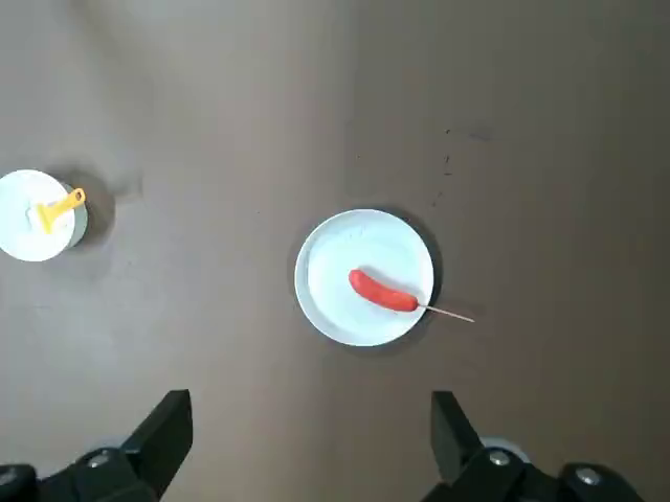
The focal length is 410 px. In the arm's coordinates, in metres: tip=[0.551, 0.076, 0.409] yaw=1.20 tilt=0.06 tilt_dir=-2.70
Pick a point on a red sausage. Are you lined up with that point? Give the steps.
Red sausage: pixel (382, 295)
Spot straight below the gripper: (344, 270)
Error right in the picture ≈ 0.050 m
Error up in the picture ≈ -0.030 m
Picture right, in the arm's axes = (cos(yaw), sin(yaw)) = (cos(1.20), sin(1.20)) = (0.362, 0.932)
Picture up, in the arm's axes = (-sin(yaw), cos(yaw)) = (-0.932, 0.362)
Move = error right × picture right + error up × picture up = 0.050 × (0.362, 0.932) + (-0.030) × (-0.932, 0.362) = (0.046, 0.036) m
Goal = tip + move = (0.551, 0.076) + (0.046, 0.036) = (0.597, 0.112) m
Length of the move = √(0.046² + 0.036²) = 0.058 m
Lined up (within 0.02 m)? 0.058 ≥ 0.02, so no
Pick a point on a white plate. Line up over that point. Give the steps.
White plate: pixel (373, 241)
Spot straight below the gripper: (344, 270)
Error right in the picture ≈ 0.039 m
Error up in the picture ≈ 0.040 m
Picture right, in the arm's axes = (cos(yaw), sin(yaw)) = (cos(1.20), sin(1.20)) = (0.362, 0.932)
Picture up, in the arm's axes = (-sin(yaw), cos(yaw)) = (-0.932, 0.362)
Move = error right × picture right + error up × picture up = 0.039 × (0.362, 0.932) + 0.040 × (-0.932, 0.362) = (-0.023, 0.051) m
Goal = tip + move = (0.551, 0.076) + (-0.023, 0.051) = (0.528, 0.127) m
Length of the move = √((-0.023)² + 0.051²) = 0.056 m
Lined up before moving (within 0.02 m)? 0.056 ≥ 0.02, so no
